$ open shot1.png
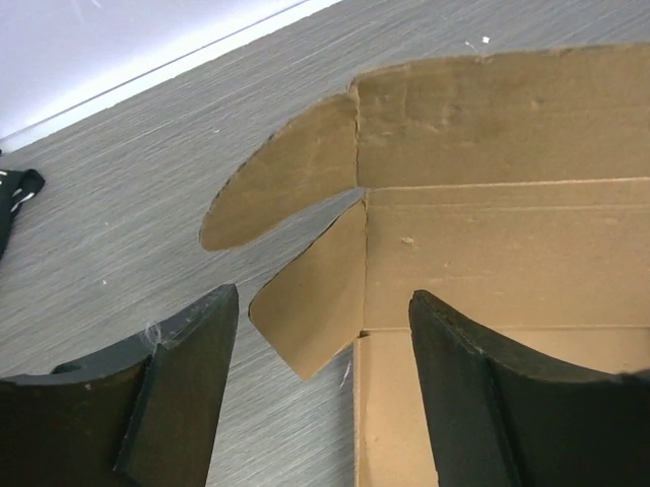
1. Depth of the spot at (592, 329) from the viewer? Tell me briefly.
Close to 12.4 inches.
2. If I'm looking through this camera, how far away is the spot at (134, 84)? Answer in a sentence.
It's 15.1 inches away.
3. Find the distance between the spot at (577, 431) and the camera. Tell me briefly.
2.1 inches, roughly.
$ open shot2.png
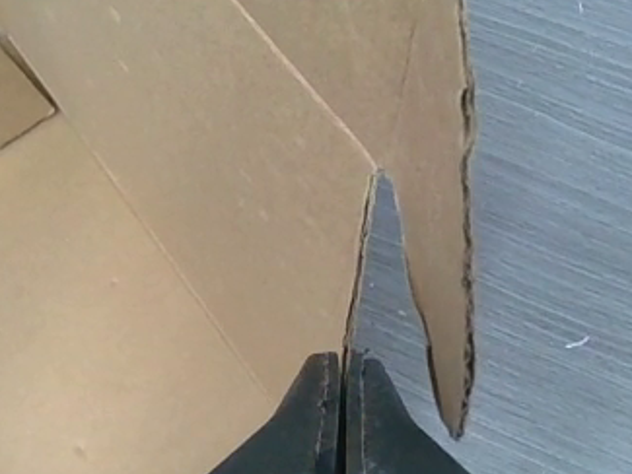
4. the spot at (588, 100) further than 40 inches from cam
no
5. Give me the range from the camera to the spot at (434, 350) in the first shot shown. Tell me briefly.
About 4.5 inches.
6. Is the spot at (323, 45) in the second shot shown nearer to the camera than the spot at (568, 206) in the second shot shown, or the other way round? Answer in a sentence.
The spot at (323, 45) in the second shot shown sits closer.
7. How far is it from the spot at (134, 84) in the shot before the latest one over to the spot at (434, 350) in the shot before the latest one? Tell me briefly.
About 15.5 inches, straight-line.
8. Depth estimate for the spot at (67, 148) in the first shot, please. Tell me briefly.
Close to 14.7 inches.
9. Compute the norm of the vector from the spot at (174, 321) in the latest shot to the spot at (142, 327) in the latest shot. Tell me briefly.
Close to 0.6 inches.
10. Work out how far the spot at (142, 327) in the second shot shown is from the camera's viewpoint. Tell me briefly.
Depth: 15.1 inches.
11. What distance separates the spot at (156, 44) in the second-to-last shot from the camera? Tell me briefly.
Maybe 14.7 inches.
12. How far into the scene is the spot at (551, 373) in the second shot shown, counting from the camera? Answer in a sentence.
Its depth is about 14.6 inches.
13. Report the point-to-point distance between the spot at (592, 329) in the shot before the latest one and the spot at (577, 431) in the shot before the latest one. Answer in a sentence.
I get 12.6 inches.
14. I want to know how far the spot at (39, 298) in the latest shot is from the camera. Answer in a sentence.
The depth is 15.6 inches.
